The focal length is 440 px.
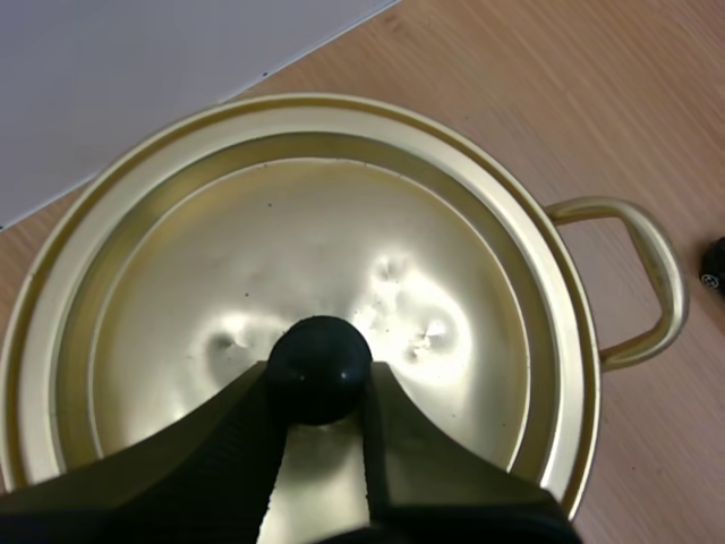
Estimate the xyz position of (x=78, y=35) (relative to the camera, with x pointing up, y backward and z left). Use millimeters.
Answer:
(102, -189, 126)

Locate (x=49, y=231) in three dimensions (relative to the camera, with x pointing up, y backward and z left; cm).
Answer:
(1.6, -17.9, 13.2)

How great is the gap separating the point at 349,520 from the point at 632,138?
21.4 cm

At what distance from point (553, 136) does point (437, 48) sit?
0.230ft

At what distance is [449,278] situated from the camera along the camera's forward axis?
0.439ft

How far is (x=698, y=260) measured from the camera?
0.700ft

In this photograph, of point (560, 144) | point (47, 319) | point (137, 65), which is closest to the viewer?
point (47, 319)

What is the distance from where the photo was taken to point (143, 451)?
72mm

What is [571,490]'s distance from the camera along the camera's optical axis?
0.123 meters

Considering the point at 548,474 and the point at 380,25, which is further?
the point at 380,25

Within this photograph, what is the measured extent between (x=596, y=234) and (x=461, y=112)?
0.086 metres

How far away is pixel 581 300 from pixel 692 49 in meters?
0.191

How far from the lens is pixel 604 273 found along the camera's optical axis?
0.207m

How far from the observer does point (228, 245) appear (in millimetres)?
129

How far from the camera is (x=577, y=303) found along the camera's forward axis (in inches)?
5.02

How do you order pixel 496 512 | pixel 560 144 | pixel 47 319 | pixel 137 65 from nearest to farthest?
pixel 496 512, pixel 47 319, pixel 137 65, pixel 560 144

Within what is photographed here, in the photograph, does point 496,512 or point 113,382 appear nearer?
point 496,512

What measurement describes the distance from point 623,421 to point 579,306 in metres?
0.108

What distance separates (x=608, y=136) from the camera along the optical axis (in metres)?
0.215

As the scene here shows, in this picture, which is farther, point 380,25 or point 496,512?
point 380,25

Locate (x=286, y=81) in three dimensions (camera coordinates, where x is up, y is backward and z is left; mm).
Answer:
(86, -199, 38)

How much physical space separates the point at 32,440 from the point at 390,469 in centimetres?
9.7

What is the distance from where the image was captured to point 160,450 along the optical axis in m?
0.073
